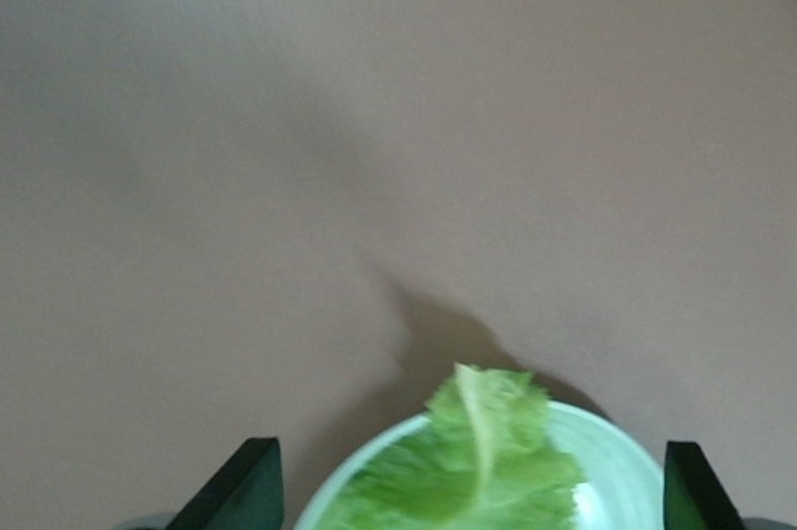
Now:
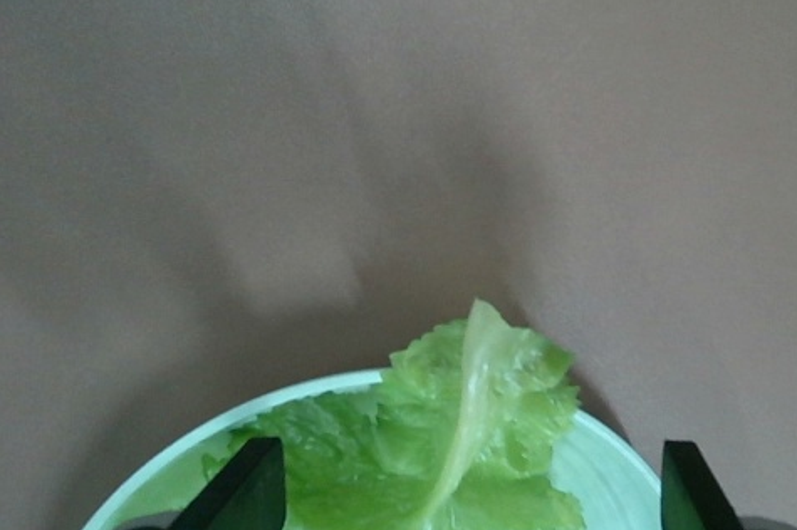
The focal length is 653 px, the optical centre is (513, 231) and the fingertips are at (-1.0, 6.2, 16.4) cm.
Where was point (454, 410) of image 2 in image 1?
[471, 424]
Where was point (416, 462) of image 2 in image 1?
[465, 461]
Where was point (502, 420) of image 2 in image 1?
[502, 421]
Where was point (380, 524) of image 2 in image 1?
[455, 504]
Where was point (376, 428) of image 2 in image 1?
[435, 448]
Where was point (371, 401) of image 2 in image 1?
[427, 434]
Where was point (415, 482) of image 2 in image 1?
[468, 473]
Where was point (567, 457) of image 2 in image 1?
[560, 430]
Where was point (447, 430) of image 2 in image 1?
[474, 436]
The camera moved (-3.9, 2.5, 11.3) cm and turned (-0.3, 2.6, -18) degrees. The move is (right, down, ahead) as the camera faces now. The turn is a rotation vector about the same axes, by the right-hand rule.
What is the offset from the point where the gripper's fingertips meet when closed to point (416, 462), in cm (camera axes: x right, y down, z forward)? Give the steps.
Match in image 1: (465, 461)
Lens distortion: small
Without the rotation = (465, 461) rotated by (0.3, -2.6, 18) degrees = (367, 428)
Parallax in x = 367 - 416 = -49 px
Pixels from centre = 367 - 513 = -146 px
Depth = (focal length · move right - pixels from centre · move ahead) / parallax = (653 · (-3.9) - (-146) · 11.3) / (-49) = (-2546.7 - (-1649.8)) / (-49) = -896.9 / (-49) = 18.3 cm
Right of the camera = (x - centre x) · depth / focal length = (416 - 513) · 18.3 / 653 = -2.7 cm
Down from the camera = (y - centre y) · depth / focal length = (462 - 231) · 18.3 / 653 = 6.5 cm
From the fingertips = (right, down, depth) - fingertips = (-2.7, 6.5, 18.3) - (-1.0, 6.2, 16.4) = (-1.7, 0.3, 1.9) cm
Between the fingers? no
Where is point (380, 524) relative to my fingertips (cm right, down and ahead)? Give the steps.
Match in image 1: (455, 504)
Lens distortion: small
Without the rotation = (455, 504) rotated by (0.3, -2.6, 18) degrees = (344, 466)
Parallax in y = 466 - 524 = -58 px
Pixels from centre = 466 - 231 = 235 px
Depth = (focal length · move down - pixels from centre · move ahead) / parallax = (653 · 2.5 - 235 · 11.3) / (-58) = (1632.5 - 2655.5) / (-58) = -1023 / (-58) = 17.6 cm
Right of the camera = (x - centre x) · depth / focal length = (380 - 513) · 17.6 / 653 = -3.6 cm
Down from the camera = (y - centre y) · depth / focal length = (524 - 231) · 17.6 / 653 = 7.9 cm
From the fingertips = (right, down, depth) - fingertips = (-3.6, 7.9, 17.6) - (-1.0, 6.2, 16.4) = (-2.6, 1.7, 1.2) cm
Between the fingers? no
